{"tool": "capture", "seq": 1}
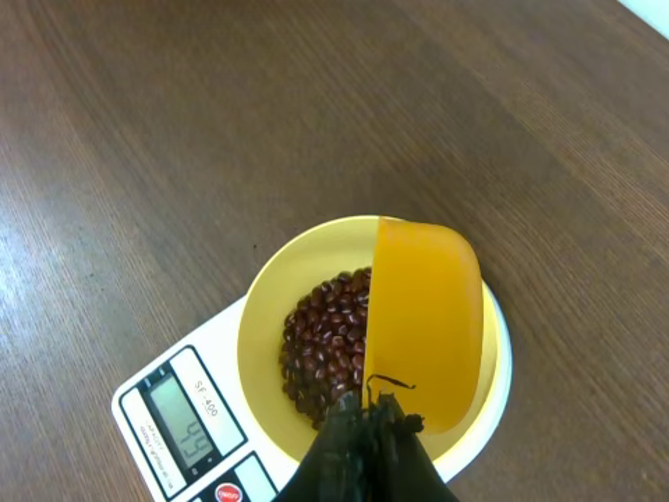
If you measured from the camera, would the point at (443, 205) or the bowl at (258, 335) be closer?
The bowl at (258, 335)
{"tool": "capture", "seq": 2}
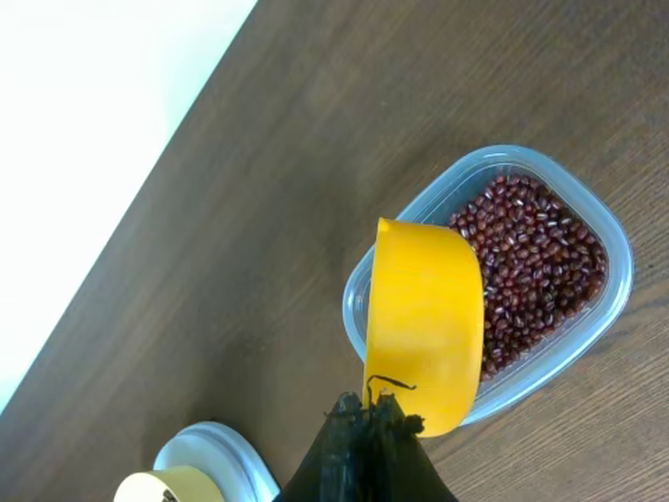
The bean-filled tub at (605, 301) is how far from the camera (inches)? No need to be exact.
8 inches
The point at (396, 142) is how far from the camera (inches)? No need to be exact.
14 inches
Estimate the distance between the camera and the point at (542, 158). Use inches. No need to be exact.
9 inches
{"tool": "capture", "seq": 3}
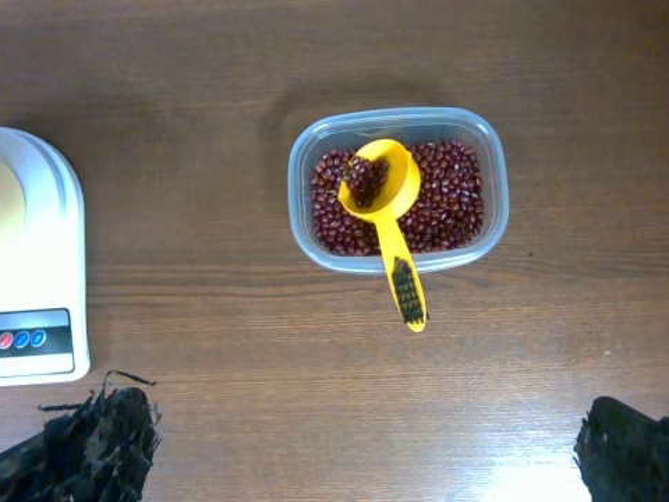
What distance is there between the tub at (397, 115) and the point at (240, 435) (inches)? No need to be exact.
12 inches
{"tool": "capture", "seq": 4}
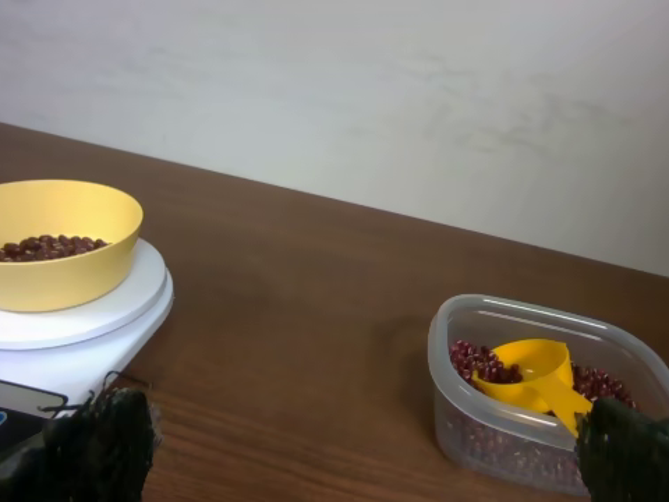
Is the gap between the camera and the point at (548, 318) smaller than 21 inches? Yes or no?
Yes
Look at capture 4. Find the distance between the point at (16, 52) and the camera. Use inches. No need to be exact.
25 inches
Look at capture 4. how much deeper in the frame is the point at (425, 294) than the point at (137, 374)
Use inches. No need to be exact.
5 inches
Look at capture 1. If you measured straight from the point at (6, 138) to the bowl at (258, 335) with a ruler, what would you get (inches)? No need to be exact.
12 inches
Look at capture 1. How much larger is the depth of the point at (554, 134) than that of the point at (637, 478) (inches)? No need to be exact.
3 inches
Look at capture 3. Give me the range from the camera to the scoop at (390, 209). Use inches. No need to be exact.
13 inches
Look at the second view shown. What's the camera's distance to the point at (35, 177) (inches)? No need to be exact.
18 inches
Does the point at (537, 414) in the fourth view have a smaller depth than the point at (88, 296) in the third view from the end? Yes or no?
Yes
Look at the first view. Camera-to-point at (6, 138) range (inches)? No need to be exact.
15 inches
